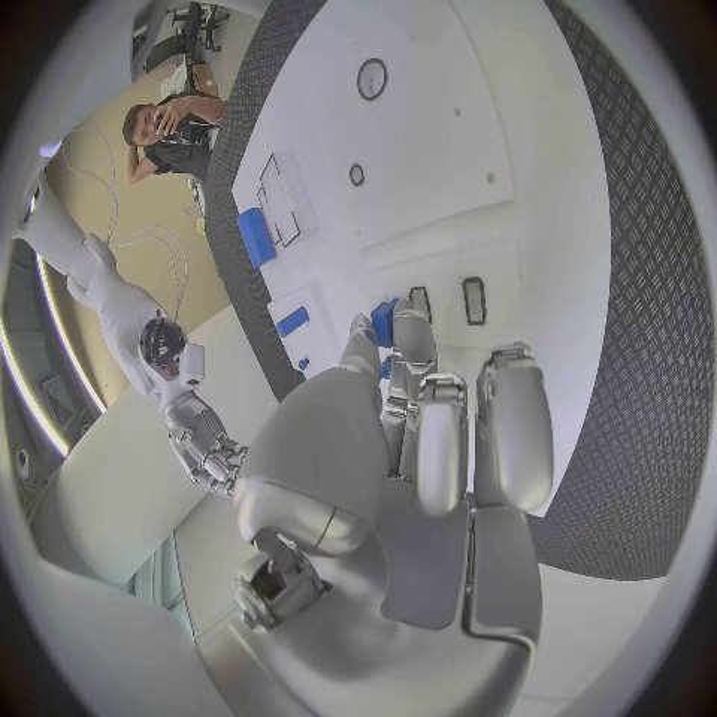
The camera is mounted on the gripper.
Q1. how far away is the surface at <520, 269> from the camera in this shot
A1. 82 mm

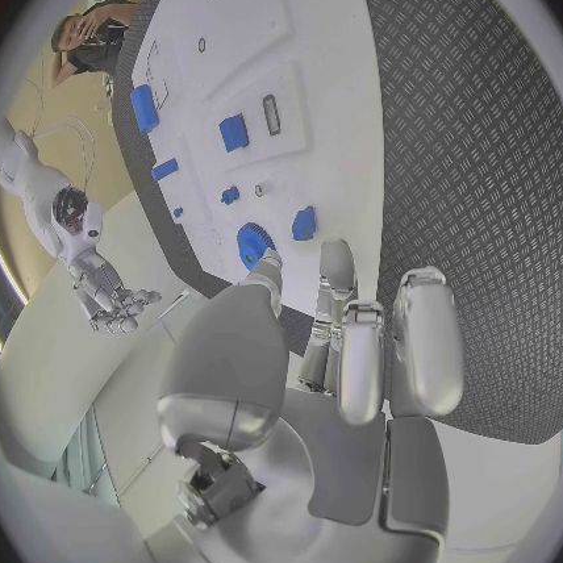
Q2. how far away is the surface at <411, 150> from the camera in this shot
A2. 80 mm

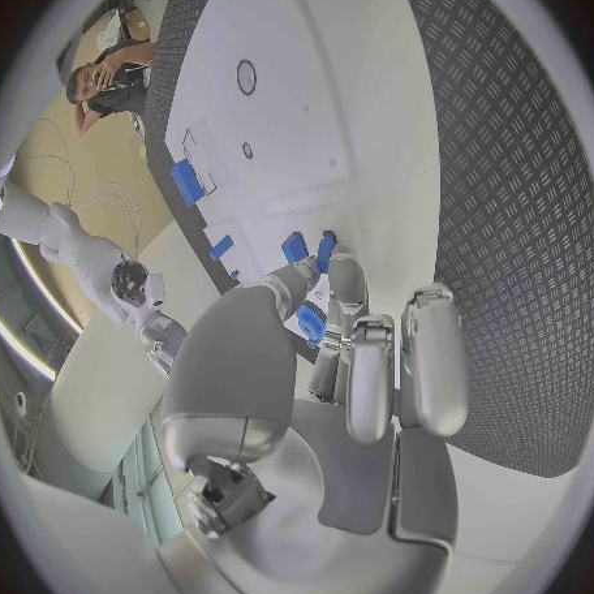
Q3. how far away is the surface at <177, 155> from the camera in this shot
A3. 234 mm

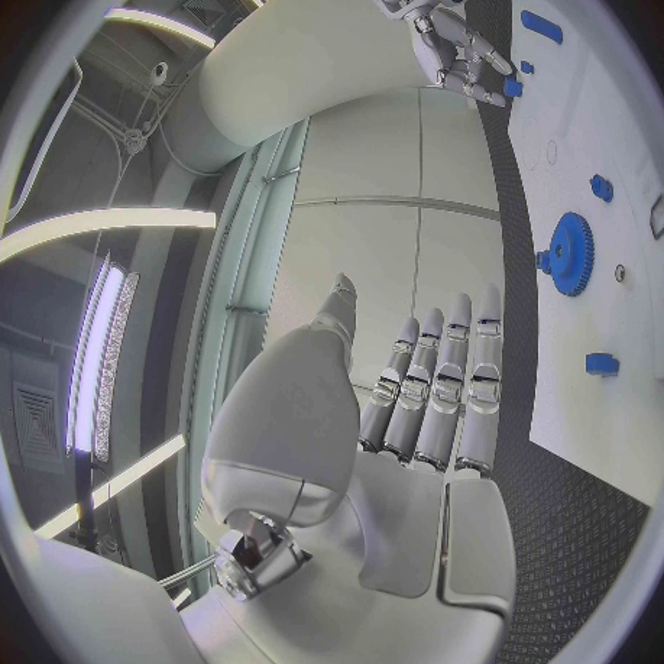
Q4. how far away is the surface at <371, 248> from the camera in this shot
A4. 1130 mm

